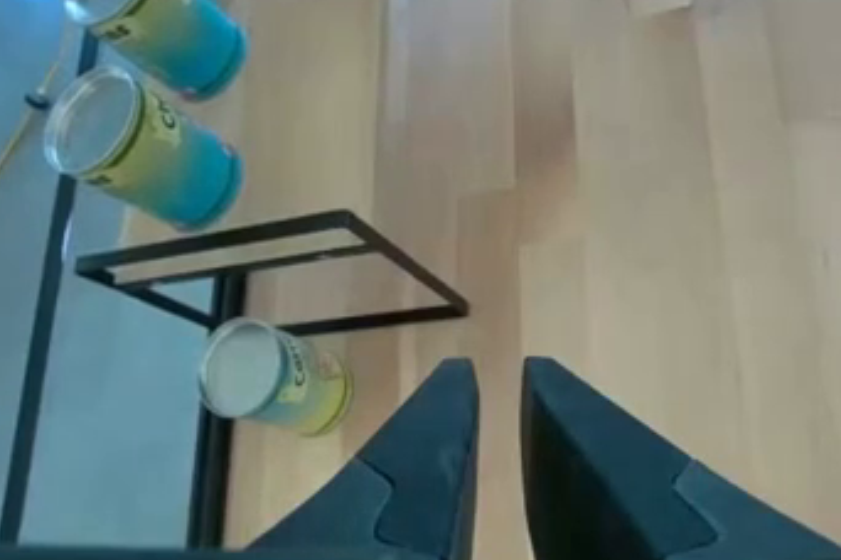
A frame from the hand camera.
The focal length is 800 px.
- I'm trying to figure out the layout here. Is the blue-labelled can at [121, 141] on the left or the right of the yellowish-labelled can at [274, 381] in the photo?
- left
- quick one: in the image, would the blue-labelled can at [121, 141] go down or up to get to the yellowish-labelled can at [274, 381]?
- down
